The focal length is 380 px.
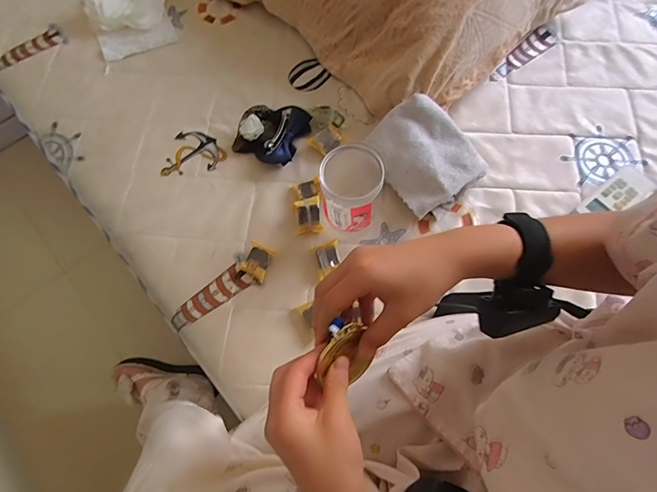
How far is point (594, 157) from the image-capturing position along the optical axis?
63.3cm

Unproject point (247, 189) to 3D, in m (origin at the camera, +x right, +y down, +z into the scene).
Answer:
(-0.135, -0.093, 0.633)

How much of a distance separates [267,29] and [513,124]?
488 millimetres

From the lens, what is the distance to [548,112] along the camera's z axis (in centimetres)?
66.3

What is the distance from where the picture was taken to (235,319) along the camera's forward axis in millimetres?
550

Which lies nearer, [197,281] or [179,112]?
[197,281]

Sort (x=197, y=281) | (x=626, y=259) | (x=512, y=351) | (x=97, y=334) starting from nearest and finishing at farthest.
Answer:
(x=626, y=259) < (x=512, y=351) < (x=197, y=281) < (x=97, y=334)

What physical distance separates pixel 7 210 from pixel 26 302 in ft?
0.940

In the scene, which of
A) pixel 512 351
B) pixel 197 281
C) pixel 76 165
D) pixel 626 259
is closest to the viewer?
pixel 626 259

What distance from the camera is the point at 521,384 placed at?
28.9 centimetres

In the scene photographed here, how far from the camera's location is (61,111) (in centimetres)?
67.2

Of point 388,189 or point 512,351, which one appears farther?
point 388,189

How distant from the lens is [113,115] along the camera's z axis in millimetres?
668

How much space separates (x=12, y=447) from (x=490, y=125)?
1.197 m

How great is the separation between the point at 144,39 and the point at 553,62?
2.489 feet

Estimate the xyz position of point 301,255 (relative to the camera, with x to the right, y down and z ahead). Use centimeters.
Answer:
(-4.2, 1.6, 59.1)

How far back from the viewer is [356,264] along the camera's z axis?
0.301 metres

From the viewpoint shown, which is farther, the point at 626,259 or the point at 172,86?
the point at 172,86

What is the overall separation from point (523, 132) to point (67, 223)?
3.789 feet

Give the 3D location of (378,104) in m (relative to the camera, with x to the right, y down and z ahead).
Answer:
(0.084, -0.237, 0.643)

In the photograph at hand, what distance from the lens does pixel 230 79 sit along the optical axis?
70.5 cm

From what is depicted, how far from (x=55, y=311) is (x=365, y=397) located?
0.949m

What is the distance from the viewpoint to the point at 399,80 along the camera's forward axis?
1.960 ft
